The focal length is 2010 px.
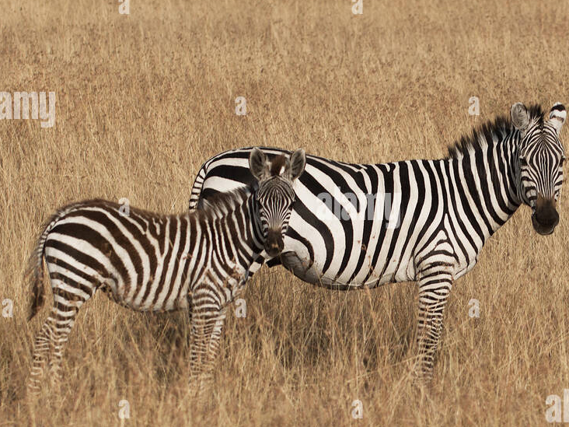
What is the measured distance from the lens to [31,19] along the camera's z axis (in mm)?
29482

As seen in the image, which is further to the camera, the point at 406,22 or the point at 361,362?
the point at 406,22

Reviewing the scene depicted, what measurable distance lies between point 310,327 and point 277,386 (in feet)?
5.84

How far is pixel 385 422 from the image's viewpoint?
9.72 m

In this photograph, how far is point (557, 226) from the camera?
15628 millimetres

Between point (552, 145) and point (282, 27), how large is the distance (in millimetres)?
20072

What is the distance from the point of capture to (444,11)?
1306 inches

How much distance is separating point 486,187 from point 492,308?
231 centimetres

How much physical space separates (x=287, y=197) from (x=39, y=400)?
1.60m

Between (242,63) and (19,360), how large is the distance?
14405 millimetres

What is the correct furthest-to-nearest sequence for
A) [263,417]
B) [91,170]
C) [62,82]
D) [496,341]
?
[62,82], [91,170], [496,341], [263,417]

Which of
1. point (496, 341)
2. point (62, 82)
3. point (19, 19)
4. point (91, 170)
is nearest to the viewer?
point (496, 341)

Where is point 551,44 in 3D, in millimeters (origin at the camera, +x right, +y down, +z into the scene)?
(3775, -2387, 28389)

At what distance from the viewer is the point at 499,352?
38.7ft

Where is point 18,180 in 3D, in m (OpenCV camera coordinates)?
(-2.21, -0.28, 16.83)

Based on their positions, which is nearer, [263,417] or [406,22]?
[263,417]

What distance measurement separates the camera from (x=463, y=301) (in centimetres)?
1306

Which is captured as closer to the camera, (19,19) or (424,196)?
(424,196)

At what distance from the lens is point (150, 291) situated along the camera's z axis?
30.4ft

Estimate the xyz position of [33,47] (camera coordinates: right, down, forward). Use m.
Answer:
(-3.22, -2.14, 26.03)

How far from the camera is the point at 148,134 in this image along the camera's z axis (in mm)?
19465

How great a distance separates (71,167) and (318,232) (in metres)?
7.52

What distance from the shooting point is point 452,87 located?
23.9 metres
